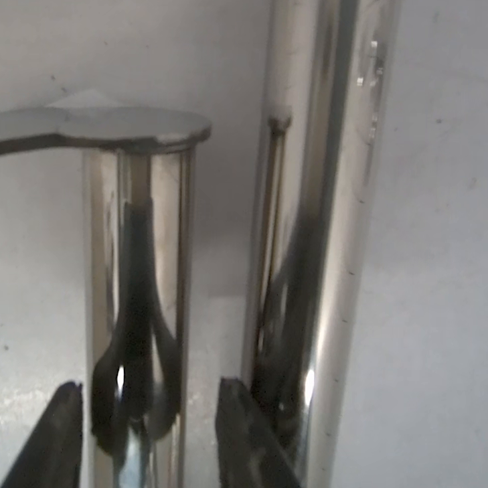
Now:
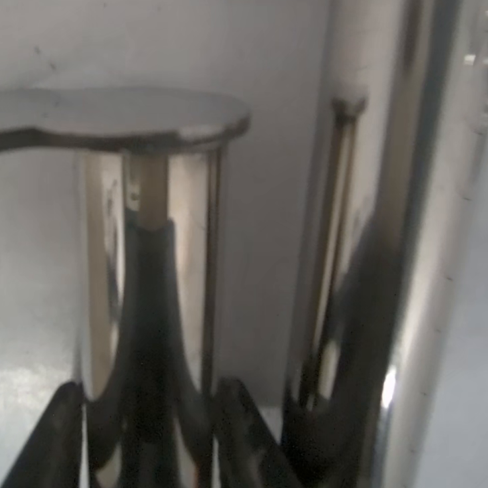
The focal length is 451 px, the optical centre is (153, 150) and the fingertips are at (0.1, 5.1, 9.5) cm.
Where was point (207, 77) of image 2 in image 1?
[183, 101]
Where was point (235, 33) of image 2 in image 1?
[202, 66]
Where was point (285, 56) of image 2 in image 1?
[239, 85]
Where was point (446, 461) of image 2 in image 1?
[380, 417]
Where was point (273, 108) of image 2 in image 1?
[232, 126]
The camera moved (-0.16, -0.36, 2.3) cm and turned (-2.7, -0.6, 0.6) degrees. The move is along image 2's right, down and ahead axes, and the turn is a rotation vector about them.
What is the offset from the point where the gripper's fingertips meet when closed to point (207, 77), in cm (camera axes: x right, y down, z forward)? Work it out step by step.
In image 1: (183, 101)
Lens distortion: small
Without the rotation = (183, 101) rotated by (2.7, 0.6, -0.6) degrees = (187, 79)
Disparity in x = 187 − 207 = -20 px
Pixels from centre = 187 − 153 = 34 px
Depth = (focal length × move right − pixels from centre × move ahead) / disparity = (451 × (-0.16) − 34 × 2.3) / (-20) = (-72.16 − 78.2) / (-20) = -150.36 / (-20) = 7.5 cm
Right of the camera = (x − centre x) × depth / focal length = (207 − 153) × 7.5 / 451 = 0.9 cm
Down from the camera = (y − centre y) × depth / focal length = (77 − 150) × 7.5 / 451 = -1.2 cm
Offset = (right, down, depth) − fingertips = (0.9, -1.2, 7.5) − (0.1, 5.1, 9.5) = (0.8, -6.3, -2.0) cm
Would the fingertips close on that exact spot? no
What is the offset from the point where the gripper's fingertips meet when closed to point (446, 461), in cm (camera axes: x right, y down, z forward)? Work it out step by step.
In image 1: (380, 417)
Lens distortion: small
Without the rotation = (380, 417) rotated by (2.7, 0.6, -0.6) degrees = (383, 388)
Disparity in y = 388 − 461 = -73 px
Pixels from centre = 388 − 150 = 238 px
Depth = (focal length × move down − pixels from centre × move ahead) / disparity = (451 × (-0.36) − 238 × 2.3) / (-73) = (-162.36 − 547.4) / (-73) = -709.76 / (-73) = 9.7 cm
Right of the camera ≈ 6.3 cm
Down from the camera ≈ 6.3 cm
Offset = (right, down, depth) − fingertips = (6.3, 6.3, 9.7) − (0.1, 5.1, 9.5) = (6.2, 1.2, 0.2) cm
Would the fingertips close on that exact spot? no
